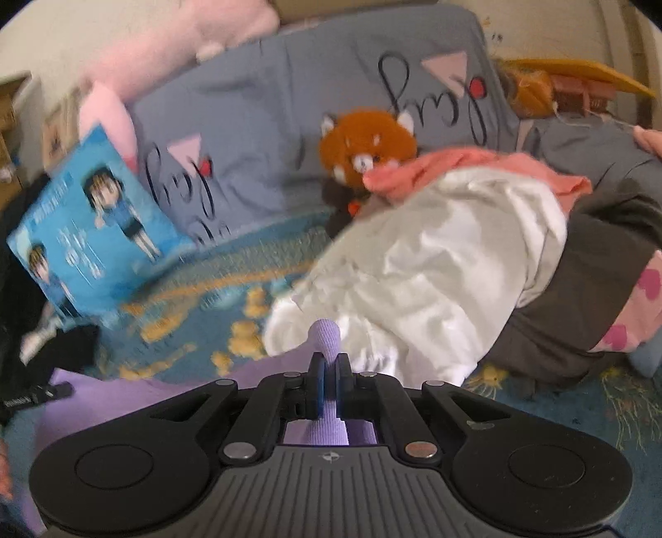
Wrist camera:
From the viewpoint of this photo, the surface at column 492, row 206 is 10 inches away.
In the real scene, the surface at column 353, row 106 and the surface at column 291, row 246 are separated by 12 inches, point to point.
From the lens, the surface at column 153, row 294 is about 24 inches away.
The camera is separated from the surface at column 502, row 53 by 17 inches.
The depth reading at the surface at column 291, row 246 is 22 inches.
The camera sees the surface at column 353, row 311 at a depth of 13 inches.
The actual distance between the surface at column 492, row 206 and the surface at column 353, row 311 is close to 7 inches.
